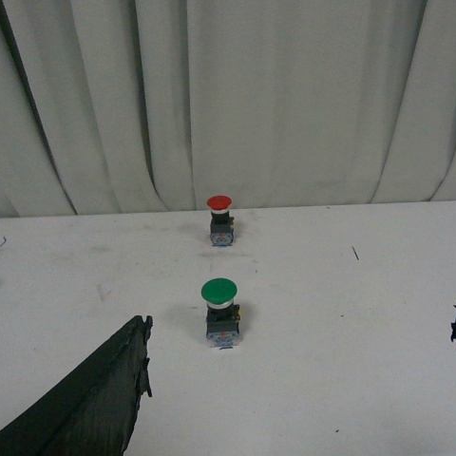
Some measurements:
<question>how much further does the gripper need to advance to be level with the green-capped button
Report lengths in millimeters. Answer in JSON.</question>
<answer>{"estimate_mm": 234}</answer>
<question>Relative to my fingertips, how far to the side is the green-capped button, in millimeters? Answer in JSON. Positive means right.</question>
<answer>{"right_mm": -48}</answer>
